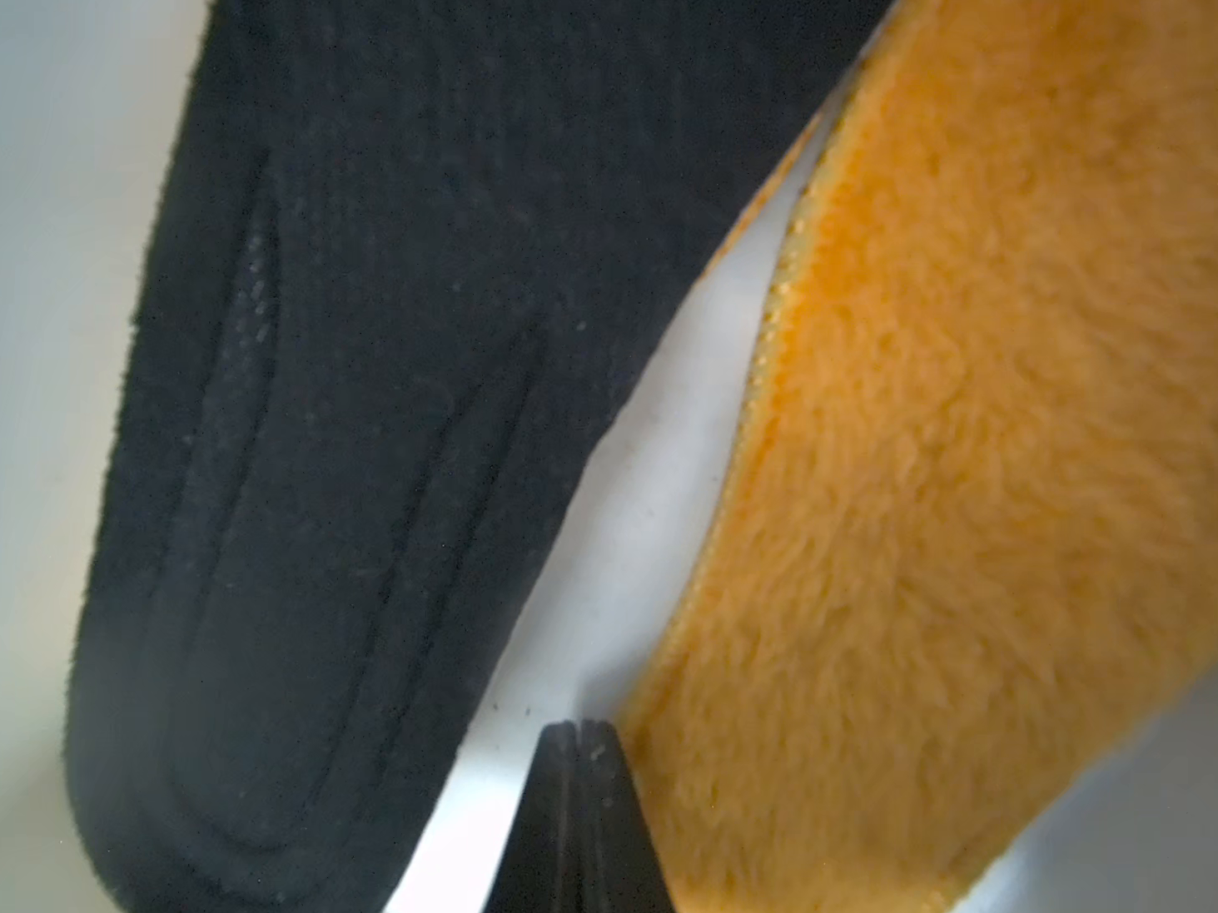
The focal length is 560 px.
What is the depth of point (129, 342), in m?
0.081
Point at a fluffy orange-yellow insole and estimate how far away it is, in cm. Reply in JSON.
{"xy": [1033, 504], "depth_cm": 7.8}
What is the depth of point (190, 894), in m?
0.106
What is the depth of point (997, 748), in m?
0.086
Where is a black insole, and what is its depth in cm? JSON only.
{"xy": [478, 147], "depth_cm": 7.0}
